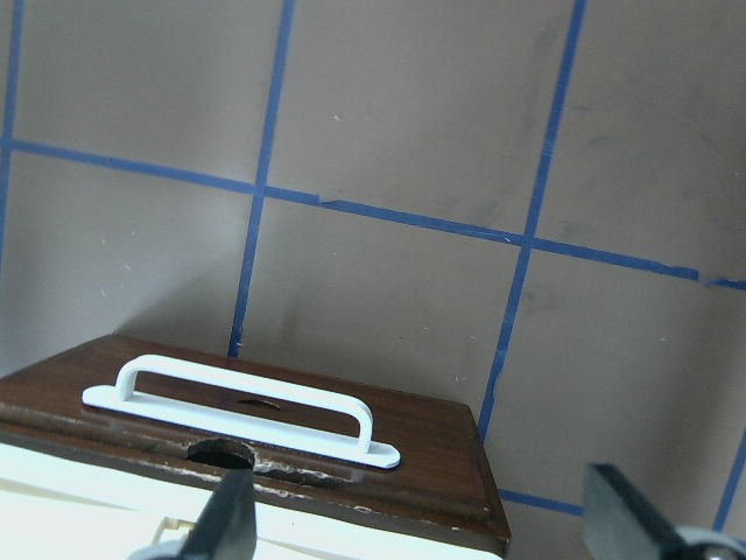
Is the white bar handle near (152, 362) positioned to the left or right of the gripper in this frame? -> To line up with the white bar handle near (152, 362), the gripper must shift left.
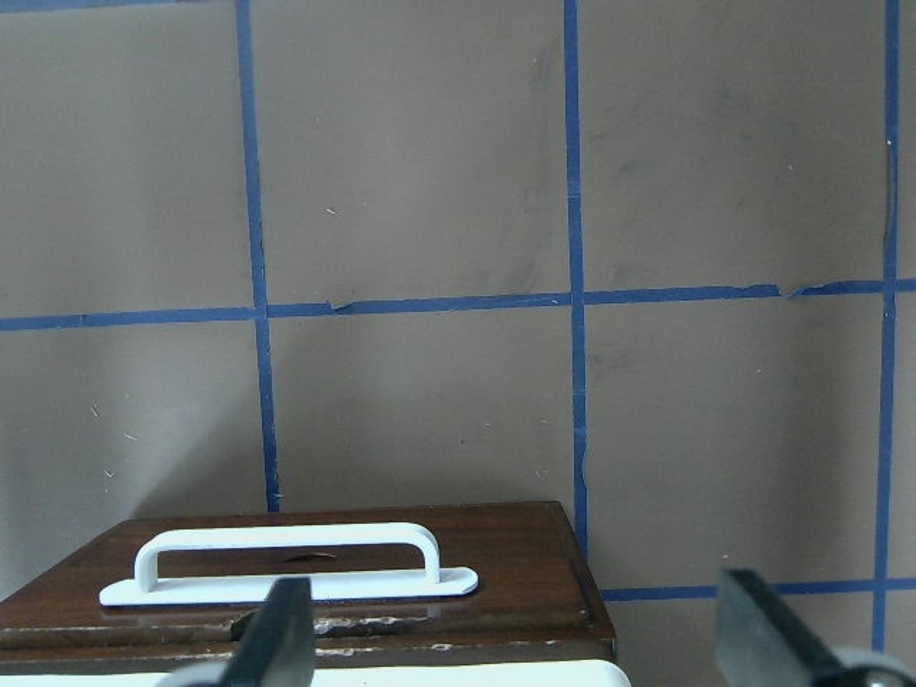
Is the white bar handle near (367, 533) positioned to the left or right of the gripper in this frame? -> To line up with the white bar handle near (367, 533), the gripper must shift left.
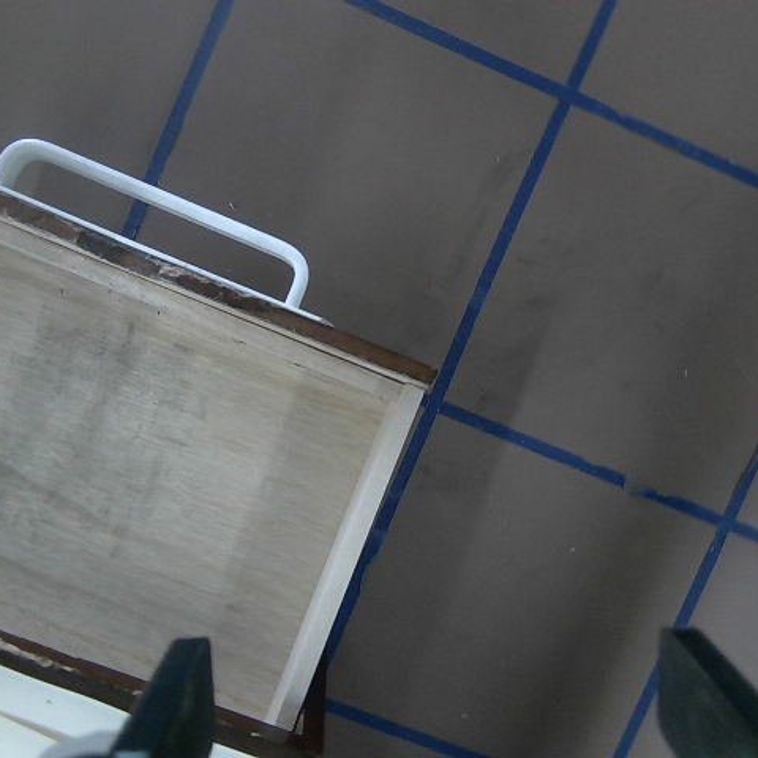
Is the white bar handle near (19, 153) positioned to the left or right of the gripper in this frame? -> To line up with the white bar handle near (19, 153), the gripper must shift left.
